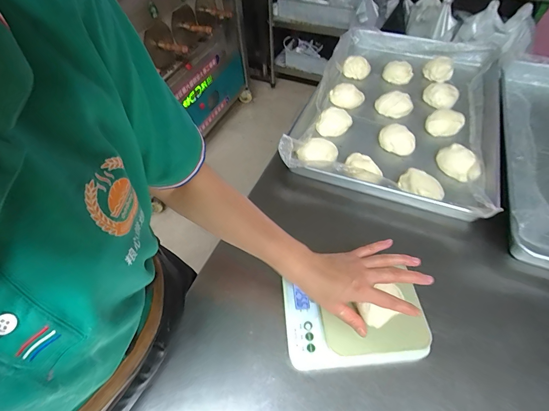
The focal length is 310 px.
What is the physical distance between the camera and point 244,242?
40.7 cm

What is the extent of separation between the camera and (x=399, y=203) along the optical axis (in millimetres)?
581

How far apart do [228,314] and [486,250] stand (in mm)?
459

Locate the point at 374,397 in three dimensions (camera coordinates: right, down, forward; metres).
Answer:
(0.132, 0.253, 0.400)

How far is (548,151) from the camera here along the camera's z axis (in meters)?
0.66

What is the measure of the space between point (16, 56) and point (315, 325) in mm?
419

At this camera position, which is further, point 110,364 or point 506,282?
point 506,282

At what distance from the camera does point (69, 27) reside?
0.18 m

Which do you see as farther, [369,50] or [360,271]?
[369,50]

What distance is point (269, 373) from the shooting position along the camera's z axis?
1.382 feet

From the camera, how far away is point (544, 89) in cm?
77.8

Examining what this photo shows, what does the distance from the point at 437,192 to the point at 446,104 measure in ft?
0.94

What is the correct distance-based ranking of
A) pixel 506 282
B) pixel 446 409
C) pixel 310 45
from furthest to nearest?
1. pixel 310 45
2. pixel 506 282
3. pixel 446 409

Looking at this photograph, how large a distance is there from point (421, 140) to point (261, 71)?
6.939 feet

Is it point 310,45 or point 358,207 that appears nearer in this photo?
point 358,207

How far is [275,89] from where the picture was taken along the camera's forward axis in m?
2.54

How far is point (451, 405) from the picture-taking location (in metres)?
0.39

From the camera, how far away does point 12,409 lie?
173mm

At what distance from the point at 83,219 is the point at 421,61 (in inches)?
36.82

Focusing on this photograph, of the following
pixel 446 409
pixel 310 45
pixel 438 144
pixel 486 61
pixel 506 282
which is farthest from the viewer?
pixel 310 45

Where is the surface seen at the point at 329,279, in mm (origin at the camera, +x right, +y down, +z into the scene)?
(70, 94, 388)

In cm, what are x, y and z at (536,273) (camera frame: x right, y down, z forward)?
(43.2, 11.3, 50.2)

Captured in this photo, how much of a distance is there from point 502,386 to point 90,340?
50.4 centimetres
